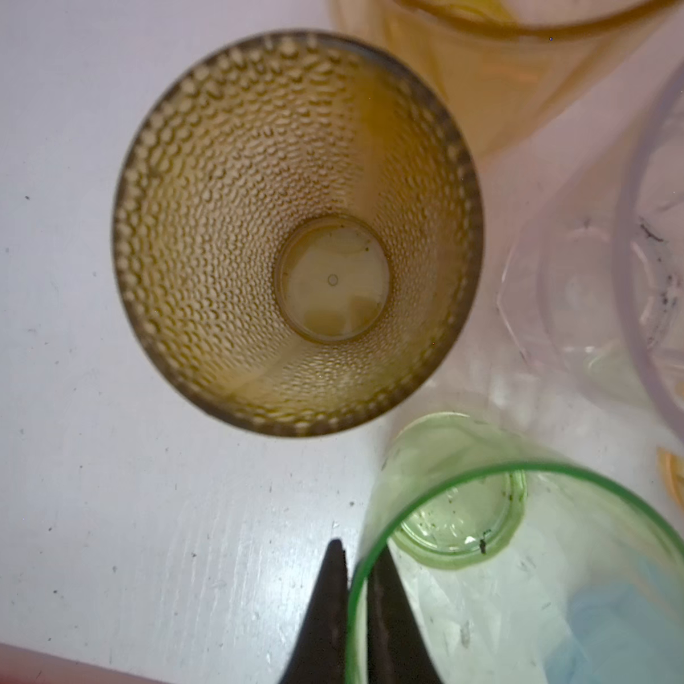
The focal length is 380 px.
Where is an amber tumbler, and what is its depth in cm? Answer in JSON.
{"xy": [299, 222], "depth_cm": 14.2}
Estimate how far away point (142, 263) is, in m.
0.080
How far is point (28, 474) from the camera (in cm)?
16.4
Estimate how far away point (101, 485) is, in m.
0.162
